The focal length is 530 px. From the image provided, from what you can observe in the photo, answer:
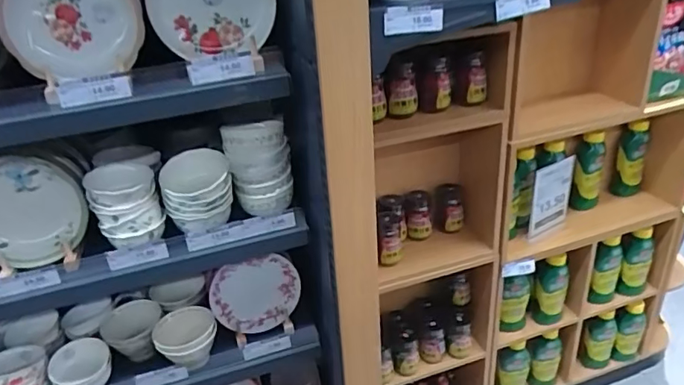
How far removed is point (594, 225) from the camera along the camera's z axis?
1.582 m

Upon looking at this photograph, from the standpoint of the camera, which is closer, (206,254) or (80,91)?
(80,91)

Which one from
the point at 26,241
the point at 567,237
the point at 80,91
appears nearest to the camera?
the point at 80,91

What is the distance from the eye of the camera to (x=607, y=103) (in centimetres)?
133.9

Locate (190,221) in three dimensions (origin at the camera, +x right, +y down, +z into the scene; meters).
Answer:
(-0.283, 0.054, 0.985)

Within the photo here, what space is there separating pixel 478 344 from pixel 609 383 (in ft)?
2.333

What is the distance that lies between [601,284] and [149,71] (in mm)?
1453

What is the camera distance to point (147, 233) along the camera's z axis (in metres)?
0.969

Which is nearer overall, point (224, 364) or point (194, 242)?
point (194, 242)

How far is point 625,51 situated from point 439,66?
1.945ft

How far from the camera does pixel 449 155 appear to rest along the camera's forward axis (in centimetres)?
137.9

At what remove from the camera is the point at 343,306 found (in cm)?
139.1

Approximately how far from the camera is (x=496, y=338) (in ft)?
5.270

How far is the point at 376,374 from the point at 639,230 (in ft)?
3.011

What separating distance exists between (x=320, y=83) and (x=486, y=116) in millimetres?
478

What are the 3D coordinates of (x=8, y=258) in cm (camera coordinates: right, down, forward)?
(-61.5, 12.2, 97.4)

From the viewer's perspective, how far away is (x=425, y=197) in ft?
4.764

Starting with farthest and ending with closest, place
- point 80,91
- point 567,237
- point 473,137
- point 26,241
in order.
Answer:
point 567,237 → point 473,137 → point 26,241 → point 80,91

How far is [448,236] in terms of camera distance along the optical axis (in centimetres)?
146.8

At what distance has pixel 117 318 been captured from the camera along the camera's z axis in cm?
120.6

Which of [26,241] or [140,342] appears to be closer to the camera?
[26,241]

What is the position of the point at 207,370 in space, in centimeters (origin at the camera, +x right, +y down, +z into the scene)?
(-29.2, 38.6, 114.5)

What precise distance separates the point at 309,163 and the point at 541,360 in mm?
1106
